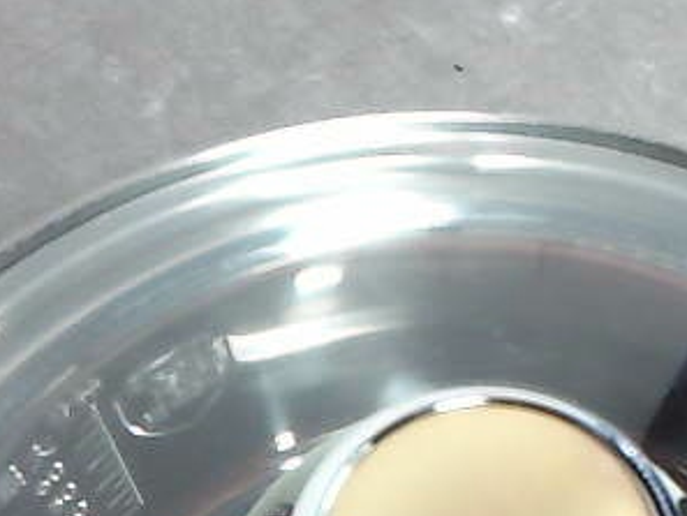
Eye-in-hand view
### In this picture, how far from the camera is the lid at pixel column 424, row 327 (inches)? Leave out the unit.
7.7

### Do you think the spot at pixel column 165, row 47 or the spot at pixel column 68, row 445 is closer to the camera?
spot at pixel column 68, row 445

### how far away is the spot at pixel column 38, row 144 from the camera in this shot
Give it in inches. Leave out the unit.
16.5

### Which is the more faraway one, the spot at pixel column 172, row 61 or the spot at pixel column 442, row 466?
spot at pixel column 172, row 61

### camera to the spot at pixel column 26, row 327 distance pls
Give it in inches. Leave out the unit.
7.2

